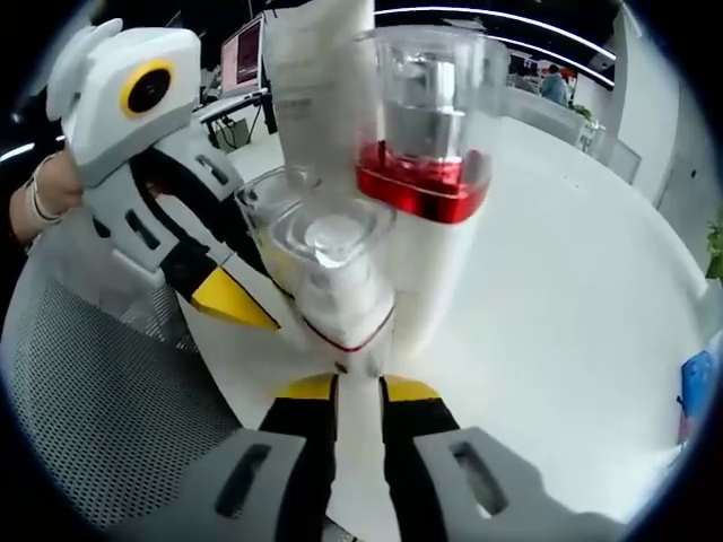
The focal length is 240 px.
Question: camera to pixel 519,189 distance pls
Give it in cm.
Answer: Maybe 28.7 centimetres.

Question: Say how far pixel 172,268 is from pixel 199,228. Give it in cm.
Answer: About 23.7 centimetres.

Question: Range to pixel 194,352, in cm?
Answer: I'd estimate 16.4 centimetres.

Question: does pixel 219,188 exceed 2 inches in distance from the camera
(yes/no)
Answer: yes

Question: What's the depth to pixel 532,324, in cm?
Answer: Roughly 15.3 centimetres from the viewpoint.

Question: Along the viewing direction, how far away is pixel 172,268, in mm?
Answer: It's 83 millimetres away.

